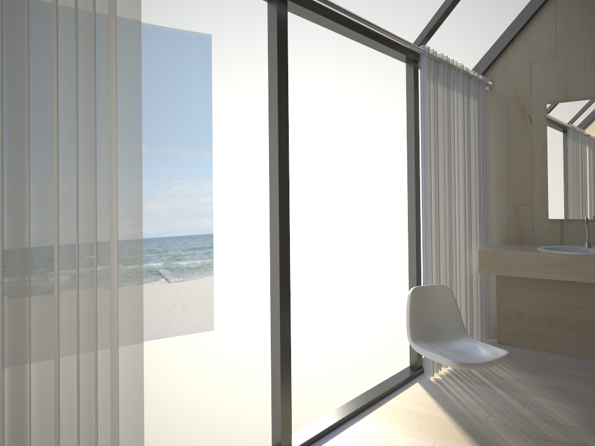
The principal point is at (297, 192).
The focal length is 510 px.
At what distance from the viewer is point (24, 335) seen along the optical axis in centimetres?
128

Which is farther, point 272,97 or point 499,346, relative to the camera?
point 499,346

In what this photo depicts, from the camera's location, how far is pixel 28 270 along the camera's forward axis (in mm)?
1284

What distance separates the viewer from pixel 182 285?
13144 mm

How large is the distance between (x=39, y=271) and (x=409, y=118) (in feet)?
8.41

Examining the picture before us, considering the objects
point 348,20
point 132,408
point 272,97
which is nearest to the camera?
point 132,408

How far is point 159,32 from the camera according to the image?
42.4 ft

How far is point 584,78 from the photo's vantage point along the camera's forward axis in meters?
3.77

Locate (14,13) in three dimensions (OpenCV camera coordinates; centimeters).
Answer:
(-72, -45, 131)

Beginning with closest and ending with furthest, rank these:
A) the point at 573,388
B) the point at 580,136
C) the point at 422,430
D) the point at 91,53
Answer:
the point at 91,53
the point at 422,430
the point at 573,388
the point at 580,136

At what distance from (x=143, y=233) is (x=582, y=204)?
35.0 feet

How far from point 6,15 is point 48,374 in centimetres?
94

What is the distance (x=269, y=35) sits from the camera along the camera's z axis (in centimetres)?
230

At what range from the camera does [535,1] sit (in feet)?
12.9

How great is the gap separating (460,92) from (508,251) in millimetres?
1167

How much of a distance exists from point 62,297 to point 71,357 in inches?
6.5

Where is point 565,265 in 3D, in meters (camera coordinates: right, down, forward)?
(1.75, 0.48, 3.36)

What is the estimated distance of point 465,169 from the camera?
3692 millimetres

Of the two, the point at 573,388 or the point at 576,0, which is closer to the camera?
the point at 573,388

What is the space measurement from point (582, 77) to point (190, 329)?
1151cm

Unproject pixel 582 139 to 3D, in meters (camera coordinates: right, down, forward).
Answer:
(2.08, -0.39, 3.75)

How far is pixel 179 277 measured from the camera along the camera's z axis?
1311 cm

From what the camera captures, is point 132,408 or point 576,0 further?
point 576,0
